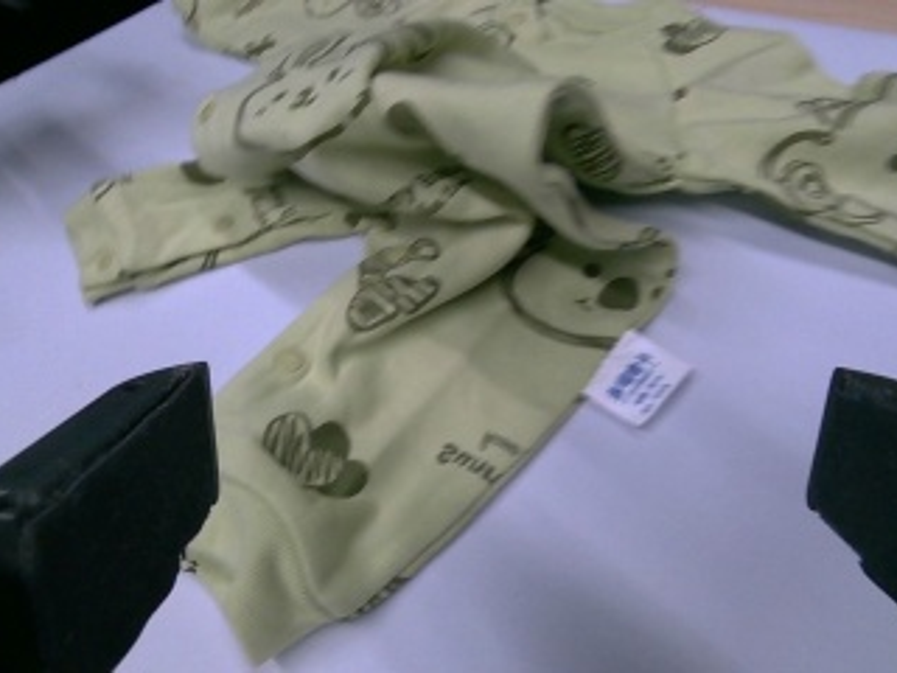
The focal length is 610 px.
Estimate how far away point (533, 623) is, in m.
0.14
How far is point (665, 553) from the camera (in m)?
0.14
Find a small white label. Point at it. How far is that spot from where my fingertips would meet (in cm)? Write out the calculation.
Where the fingertips would meet: at (498, 383), depth ~ 11.2 cm
Small white label: at (637, 377), depth ~ 17.3 cm
Ahead = object depth - fingertip depth = 17.3 - 11.2 = 6.1 cm
Right of the fingertips ~ 4.5 cm
Down from the fingertips ~ 0.3 cm
Distance = sqrt(ahead**2 + right**2 + down**2) = sqrt(6.1**2 + 4.5**2 + 0.3**2) = 7.6 cm
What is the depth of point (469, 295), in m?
0.20
